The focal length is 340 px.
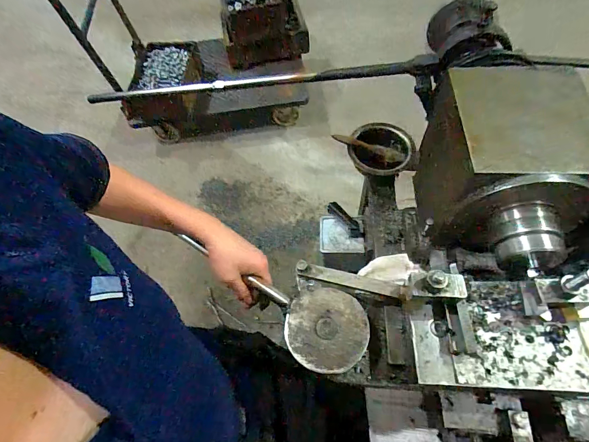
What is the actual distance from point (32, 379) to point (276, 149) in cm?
159.0

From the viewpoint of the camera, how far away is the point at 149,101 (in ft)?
5.312

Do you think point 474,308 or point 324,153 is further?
point 324,153

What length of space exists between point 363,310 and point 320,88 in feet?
4.040

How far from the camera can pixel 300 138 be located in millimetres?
1671

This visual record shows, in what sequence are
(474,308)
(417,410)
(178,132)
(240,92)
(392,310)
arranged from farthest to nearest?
(178,132) → (240,92) → (417,410) → (392,310) → (474,308)

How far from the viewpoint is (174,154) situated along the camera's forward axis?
5.464 ft

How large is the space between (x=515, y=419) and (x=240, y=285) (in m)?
0.348

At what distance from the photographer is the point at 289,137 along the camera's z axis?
5.485ft

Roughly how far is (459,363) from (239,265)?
0.908ft

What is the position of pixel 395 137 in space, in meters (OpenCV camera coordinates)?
(0.207, -0.172, 0.703)

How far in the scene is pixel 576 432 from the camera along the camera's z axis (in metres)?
0.366

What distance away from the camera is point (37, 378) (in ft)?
0.577

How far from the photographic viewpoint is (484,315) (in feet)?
1.237

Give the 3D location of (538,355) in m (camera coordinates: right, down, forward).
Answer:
(0.252, 0.139, 0.353)

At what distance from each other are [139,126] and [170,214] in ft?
4.698

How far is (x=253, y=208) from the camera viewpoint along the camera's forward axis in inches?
62.52

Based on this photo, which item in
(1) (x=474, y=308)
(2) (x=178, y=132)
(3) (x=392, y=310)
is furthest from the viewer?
(2) (x=178, y=132)

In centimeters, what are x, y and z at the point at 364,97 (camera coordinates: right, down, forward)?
(28.7, -50.4, 139.0)

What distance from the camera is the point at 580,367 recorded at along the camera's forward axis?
1.131ft

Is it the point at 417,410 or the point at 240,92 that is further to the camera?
the point at 240,92

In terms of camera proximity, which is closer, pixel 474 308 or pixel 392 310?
pixel 474 308

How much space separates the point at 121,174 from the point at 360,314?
0.349 metres
